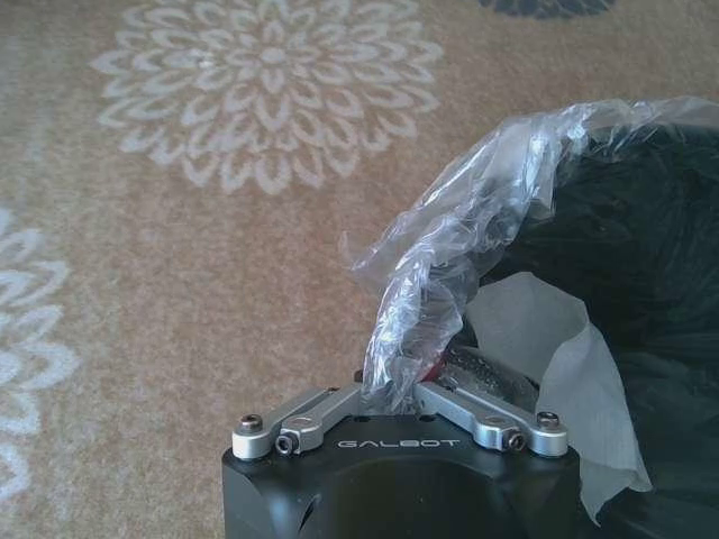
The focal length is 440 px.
**Question:** How much distance lies between the point at column 262, row 349 and the point at column 194, row 381, point to point (centimetres)? Round it.
**Answer:** about 7 cm

**Question:** How much is the distance from the point at column 306, row 44 to the point at column 317, row 209 (centimetres)? Round it.
**Answer:** about 26 cm

**Question:** At what distance from the camera does the point at column 69, row 350 appear (centimetres)? Round it.
**Answer:** about 41 cm

**Question:** What distance separates the point at column 339, row 335 from the camera (centimetres)? Round it.
**Answer:** about 43 cm

**Question:** From where the camera sits, does the point at column 69, row 374 lie nearer than the point at column 317, row 209? True or false?
**Answer:** true

